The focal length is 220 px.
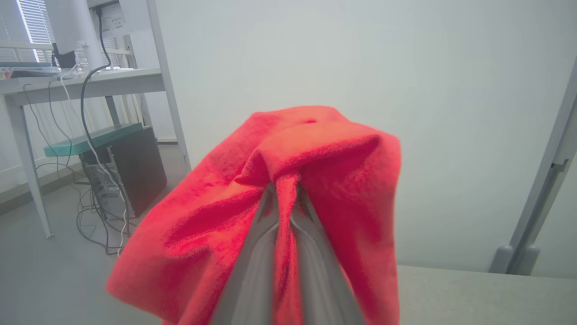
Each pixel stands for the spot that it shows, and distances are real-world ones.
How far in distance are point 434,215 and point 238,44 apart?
677 millimetres

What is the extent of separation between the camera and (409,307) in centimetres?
33.1

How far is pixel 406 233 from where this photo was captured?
0.636 meters

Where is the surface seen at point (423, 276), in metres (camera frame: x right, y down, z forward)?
(0.242, 0.211, 0.390)

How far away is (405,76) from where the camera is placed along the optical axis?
491 mm

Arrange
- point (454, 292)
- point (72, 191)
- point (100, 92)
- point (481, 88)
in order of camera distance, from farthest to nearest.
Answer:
point (72, 191)
point (100, 92)
point (481, 88)
point (454, 292)

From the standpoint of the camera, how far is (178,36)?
1.795 ft

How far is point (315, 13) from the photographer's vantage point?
1.568 ft

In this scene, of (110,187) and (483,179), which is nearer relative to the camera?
(483,179)

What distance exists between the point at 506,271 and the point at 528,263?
6.1 cm

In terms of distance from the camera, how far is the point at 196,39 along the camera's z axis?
544 mm

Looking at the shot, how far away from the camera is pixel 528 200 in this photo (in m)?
0.535

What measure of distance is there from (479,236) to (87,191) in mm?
2103

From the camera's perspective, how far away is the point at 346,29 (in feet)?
1.568

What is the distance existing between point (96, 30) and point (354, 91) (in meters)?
0.819

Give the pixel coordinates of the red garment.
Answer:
[324,149]

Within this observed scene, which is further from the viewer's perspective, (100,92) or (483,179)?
(100,92)

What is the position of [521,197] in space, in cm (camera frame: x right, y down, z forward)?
(58.7, 9.9, 53.4)
